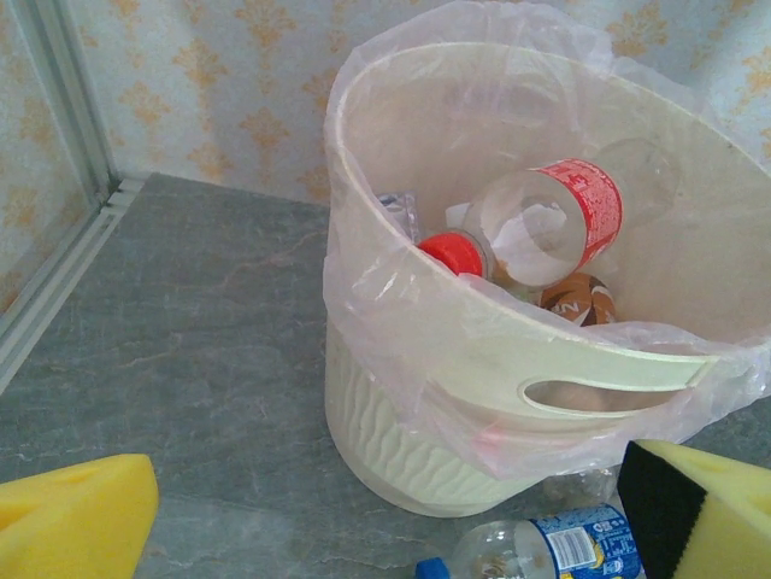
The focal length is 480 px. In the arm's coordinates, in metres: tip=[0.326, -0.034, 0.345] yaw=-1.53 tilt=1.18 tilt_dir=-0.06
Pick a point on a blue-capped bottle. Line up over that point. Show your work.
Blue-capped bottle: at (584, 543)
Where the gripper would land: below the picture
Error right in the picture ≈ 0.211 m
Error up in the picture ≈ 0.055 m
Picture right, in the arm's axes = (cos(yaw), sin(yaw)) = (cos(-1.53), sin(-1.53)) = (0.041, -0.999)
Picture up, in the arm's axes = (-sin(yaw), cos(yaw)) = (0.999, 0.041)
Move = error right * picture right + error up * picture up = 0.211 * (0.041, -0.999) + 0.055 * (0.999, 0.041) = (0.064, -0.209) m
Target = tip + move = (0.326, -0.034) + (0.064, -0.209) = (0.390, -0.243) m
Distance to move = sqrt(0.064^2 + (-0.209)^2) = 0.219 m
Lined up to begin with (within 0.02 m)? 0.219 >= 0.02, so no
